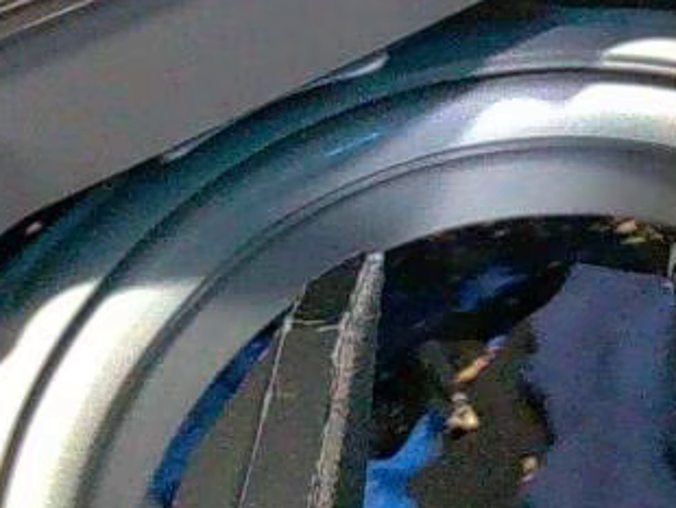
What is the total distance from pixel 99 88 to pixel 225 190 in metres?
0.117

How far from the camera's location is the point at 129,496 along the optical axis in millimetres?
395

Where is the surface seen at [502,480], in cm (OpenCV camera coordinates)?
(6.9, 9.4, 37.5)

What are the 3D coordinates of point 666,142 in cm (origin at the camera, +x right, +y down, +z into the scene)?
(15.6, -5.3, 40.9)

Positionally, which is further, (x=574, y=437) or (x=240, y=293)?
(x=240, y=293)

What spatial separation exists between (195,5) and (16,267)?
0.142 m

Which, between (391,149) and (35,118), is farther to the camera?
(391,149)

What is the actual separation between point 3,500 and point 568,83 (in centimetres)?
29.4

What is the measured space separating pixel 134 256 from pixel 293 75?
0.373ft

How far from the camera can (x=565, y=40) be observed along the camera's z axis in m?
0.408

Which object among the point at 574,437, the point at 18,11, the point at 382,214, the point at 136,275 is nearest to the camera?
the point at 18,11

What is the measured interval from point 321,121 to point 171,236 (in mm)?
87

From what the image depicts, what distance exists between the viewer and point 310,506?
0.071 m

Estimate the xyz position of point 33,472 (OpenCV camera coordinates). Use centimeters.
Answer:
(-10.6, 7.6, 33.2)

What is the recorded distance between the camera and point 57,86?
300 millimetres

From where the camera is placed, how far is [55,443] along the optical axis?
348 millimetres

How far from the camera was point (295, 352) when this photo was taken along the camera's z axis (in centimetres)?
8.8

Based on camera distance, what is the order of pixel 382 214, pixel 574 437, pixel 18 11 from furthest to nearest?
1. pixel 382 214
2. pixel 574 437
3. pixel 18 11

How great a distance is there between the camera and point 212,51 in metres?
0.317

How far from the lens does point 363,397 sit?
0.300 ft

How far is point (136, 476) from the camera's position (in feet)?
1.316

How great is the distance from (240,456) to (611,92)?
374mm

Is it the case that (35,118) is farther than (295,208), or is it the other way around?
(295,208)
